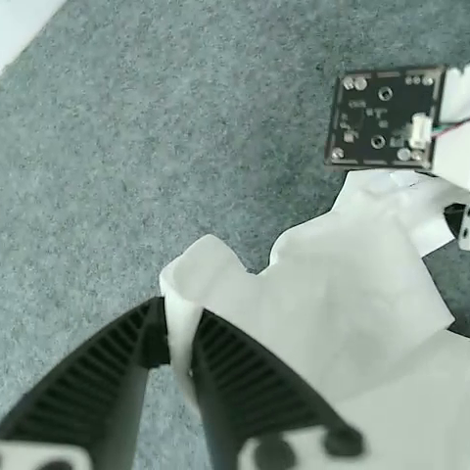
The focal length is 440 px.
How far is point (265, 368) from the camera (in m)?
0.098
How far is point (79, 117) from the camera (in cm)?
39.1
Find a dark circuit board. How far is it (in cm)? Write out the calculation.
Pixel: (376, 107)
Edge pixels: (385, 69), (385, 166)
Size in the image = 166 - 69 = 97 px
Actual size ≈ 3.6 cm
Distance from the camera = focal length * actual size / size in the image = 440 * 3.6 / 97 = 16.3 cm
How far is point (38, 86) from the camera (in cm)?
41.2
